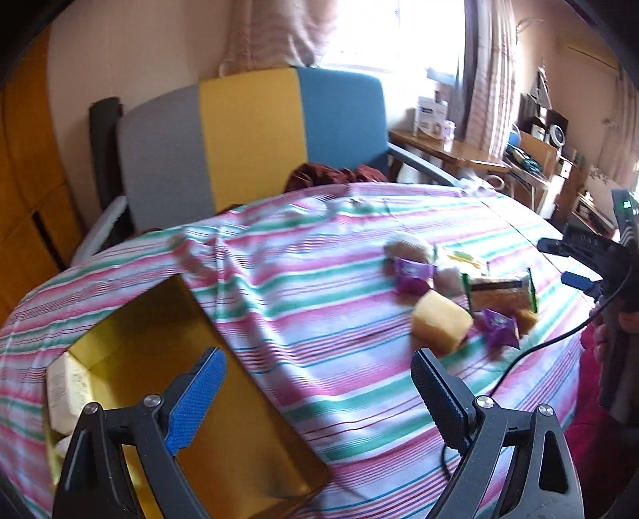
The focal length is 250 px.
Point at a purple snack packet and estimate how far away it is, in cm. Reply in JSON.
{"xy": [413, 276], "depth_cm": 30.0}
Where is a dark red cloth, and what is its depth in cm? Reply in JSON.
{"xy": [311, 173], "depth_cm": 65.8}
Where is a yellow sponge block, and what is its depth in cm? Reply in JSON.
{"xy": [440, 321], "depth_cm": 23.6}
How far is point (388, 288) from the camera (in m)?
0.322
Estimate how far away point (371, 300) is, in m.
0.306
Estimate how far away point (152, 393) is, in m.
0.207
